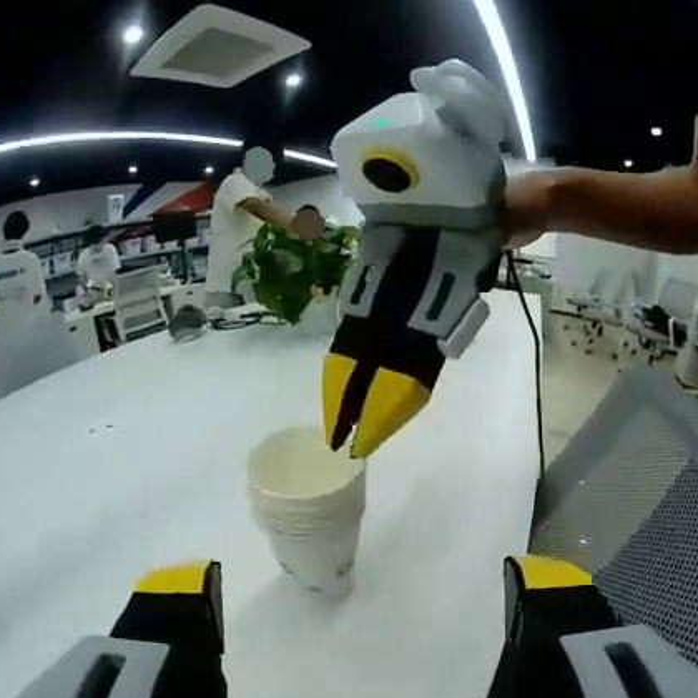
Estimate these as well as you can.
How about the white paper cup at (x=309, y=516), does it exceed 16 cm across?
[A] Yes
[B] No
B
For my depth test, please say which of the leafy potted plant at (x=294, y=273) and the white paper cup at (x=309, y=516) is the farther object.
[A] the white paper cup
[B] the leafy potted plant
B
